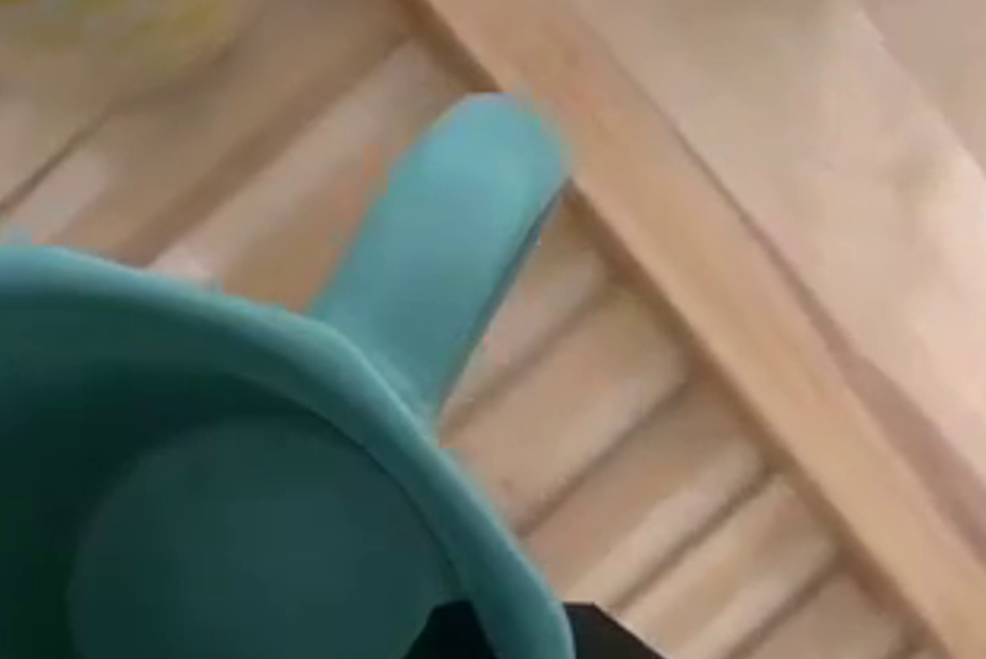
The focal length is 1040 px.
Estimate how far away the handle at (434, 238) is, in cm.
10.0
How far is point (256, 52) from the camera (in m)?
0.205
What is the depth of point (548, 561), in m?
0.224
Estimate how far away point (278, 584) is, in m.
0.153
